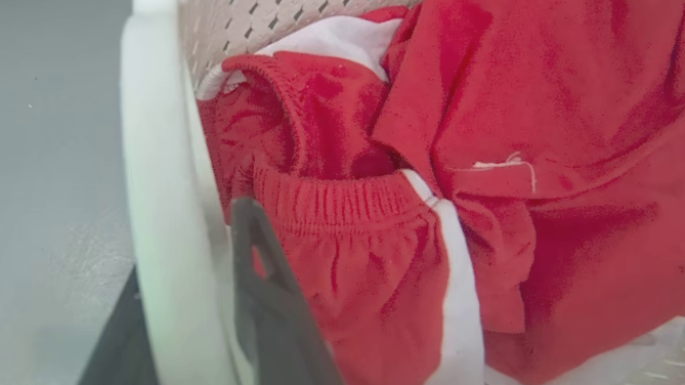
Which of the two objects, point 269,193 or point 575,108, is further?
point 575,108

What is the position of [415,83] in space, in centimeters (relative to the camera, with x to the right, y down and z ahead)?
(2.9, -4.5, 21.7)

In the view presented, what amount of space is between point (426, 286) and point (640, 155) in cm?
11.5

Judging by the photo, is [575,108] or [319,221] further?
[575,108]

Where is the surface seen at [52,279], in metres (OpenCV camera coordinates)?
(-0.132, 0.041, 0.212)

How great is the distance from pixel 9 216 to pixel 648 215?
27.9cm

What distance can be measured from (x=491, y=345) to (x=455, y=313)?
0.196 feet

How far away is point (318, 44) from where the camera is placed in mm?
227

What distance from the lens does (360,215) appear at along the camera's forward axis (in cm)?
17.7

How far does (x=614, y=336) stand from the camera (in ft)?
0.796

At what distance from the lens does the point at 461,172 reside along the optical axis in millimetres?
211

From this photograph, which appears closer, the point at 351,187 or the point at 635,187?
the point at 351,187

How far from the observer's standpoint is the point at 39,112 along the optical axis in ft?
0.712

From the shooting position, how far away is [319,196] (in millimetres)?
173

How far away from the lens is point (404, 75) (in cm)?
21.5

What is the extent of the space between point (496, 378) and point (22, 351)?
0.699 ft

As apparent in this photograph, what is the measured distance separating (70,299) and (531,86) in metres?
0.227

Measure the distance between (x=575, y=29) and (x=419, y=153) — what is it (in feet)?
0.348

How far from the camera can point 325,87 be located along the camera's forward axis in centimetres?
20.6

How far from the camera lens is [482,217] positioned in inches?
8.28

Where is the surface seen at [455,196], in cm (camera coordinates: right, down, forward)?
(4.2, 0.1, 20.9)
